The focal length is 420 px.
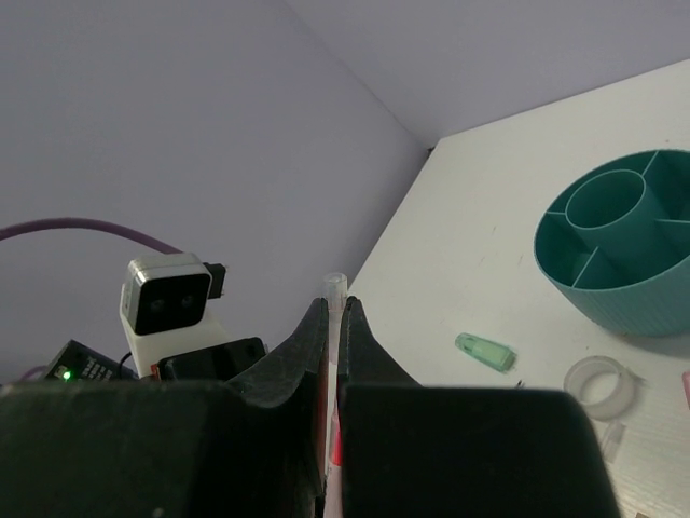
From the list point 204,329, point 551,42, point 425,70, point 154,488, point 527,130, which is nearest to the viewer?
point 154,488

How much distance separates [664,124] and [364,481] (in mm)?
620

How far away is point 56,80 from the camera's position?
64.3cm

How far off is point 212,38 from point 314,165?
0.294 meters

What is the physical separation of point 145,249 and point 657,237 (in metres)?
0.695

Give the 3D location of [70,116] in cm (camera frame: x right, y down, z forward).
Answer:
(-44.3, -21.8, 65.2)

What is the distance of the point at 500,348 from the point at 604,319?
5.10 inches

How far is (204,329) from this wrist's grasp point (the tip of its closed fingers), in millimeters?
145

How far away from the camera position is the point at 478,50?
690 millimetres

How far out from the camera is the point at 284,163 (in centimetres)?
83.6

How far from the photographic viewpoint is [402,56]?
79.0 centimetres

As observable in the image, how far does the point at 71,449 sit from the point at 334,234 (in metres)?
0.863

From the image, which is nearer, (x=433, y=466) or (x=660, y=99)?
(x=433, y=466)

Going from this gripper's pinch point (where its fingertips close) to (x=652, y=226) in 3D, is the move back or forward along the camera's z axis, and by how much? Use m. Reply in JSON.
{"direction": "forward", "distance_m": 0.174}

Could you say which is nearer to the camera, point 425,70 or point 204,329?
point 204,329

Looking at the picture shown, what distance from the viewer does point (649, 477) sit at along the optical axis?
1.011ft

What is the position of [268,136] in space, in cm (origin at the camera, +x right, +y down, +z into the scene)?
(-16.6, -23.1, 81.9)

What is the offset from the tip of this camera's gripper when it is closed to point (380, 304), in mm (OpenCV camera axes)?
(50, 65, 576)

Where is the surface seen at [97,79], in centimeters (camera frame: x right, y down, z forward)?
(-41.2, -28.3, 67.0)

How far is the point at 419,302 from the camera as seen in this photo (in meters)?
0.643

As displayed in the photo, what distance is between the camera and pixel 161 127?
719mm

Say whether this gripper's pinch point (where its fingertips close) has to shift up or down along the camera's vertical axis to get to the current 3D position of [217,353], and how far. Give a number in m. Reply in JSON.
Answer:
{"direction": "down", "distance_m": 0.038}

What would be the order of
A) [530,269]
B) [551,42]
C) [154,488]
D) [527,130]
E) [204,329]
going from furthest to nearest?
1. [527,130]
2. [551,42]
3. [530,269]
4. [204,329]
5. [154,488]

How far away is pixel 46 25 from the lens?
0.637 metres

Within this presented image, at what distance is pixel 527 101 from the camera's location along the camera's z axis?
2.381 ft

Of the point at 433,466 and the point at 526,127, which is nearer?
the point at 433,466

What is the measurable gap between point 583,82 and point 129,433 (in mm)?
762
